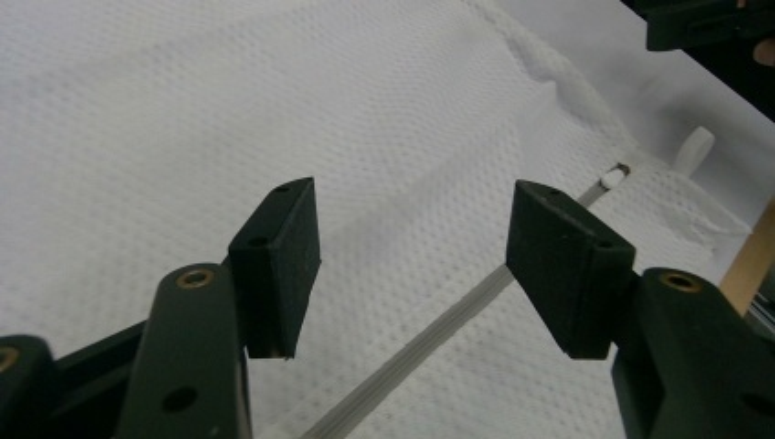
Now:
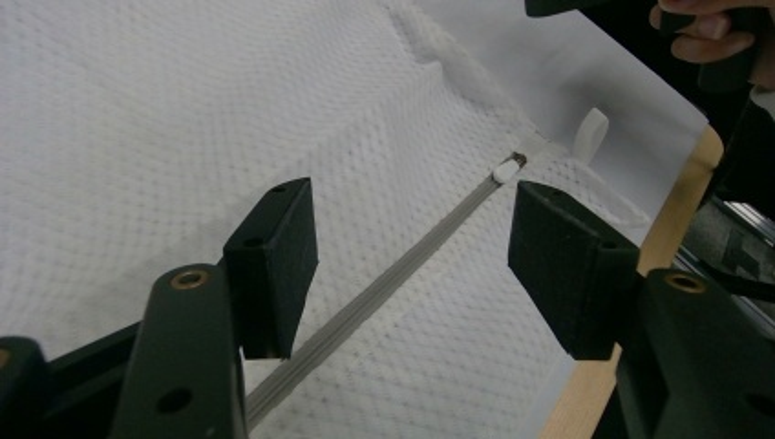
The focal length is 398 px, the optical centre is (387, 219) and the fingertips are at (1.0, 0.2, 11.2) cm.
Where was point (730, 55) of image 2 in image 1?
out of view
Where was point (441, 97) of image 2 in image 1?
[553, 112]
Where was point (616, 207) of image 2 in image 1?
[717, 216]
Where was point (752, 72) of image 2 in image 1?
out of view
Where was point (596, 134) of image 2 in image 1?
[700, 150]
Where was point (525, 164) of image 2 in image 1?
[629, 174]
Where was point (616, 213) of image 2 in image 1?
[716, 221]
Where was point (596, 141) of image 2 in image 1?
[699, 157]
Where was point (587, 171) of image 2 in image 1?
[689, 182]
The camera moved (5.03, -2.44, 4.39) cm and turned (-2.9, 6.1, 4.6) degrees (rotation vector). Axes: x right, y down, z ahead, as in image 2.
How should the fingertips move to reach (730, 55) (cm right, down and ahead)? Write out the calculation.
Match in image 1: out of view, so can't triangulate
Depth by eye: about 22.8 cm
Right of the camera: about 19.8 cm
Down from the camera: about -9.5 cm
Offset = (right, down, depth) - fingertips = (19.8, -9.5, 22.8) - (1.0, 0.2, 11.2) = (18.8, -9.7, 11.6) cm
Between the fingers? no
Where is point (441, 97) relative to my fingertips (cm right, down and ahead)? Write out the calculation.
Match in image 1: (553, 112)
Lens distortion: small
With the camera's turn undone = (553, 112) rotated by (2.9, -6.1, -4.6) degrees = (498, 83)
Parallax in x = 498 - 441 = 57 px
Pixels from centre = 498 - 387 = 111 px
Depth = (focal length * move right - pixels from centre * move ahead) / parallax = (398 * 5.03 - 111 * 4.39) / 57 = (2001.94 - 487.29) / 57 = 1514.65 / 57 = 26.6 cm
Right of the camera = (x - centre x) * depth / focal length = (441 - 387) * 26.6 / 398 = 3.6 cm
Down from the camera = (y - centre y) * depth / focal length = (97 - 219) * 26.6 / 398 = -8.2 cm
Offset = (right, down, depth) - fingertips = (3.6, -8.2, 26.6) - (1.0, 0.2, 11.2) = (2.6, -8.4, 15.4) cm
Between the fingers? no
